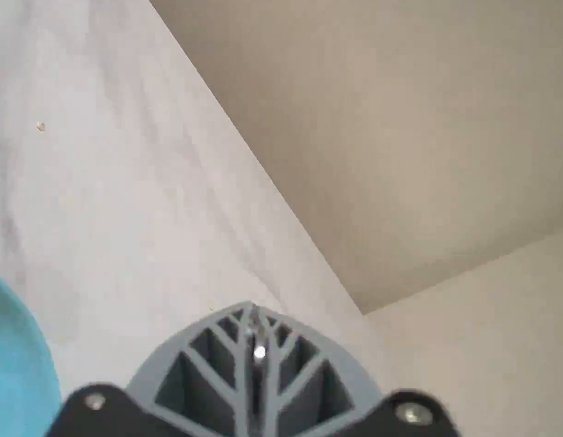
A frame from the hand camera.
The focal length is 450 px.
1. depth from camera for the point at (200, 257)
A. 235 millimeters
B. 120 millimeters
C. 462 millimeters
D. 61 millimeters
C. 462 millimeters
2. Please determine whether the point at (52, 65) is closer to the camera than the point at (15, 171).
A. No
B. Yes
A. No
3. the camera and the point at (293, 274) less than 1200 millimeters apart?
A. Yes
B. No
A. Yes
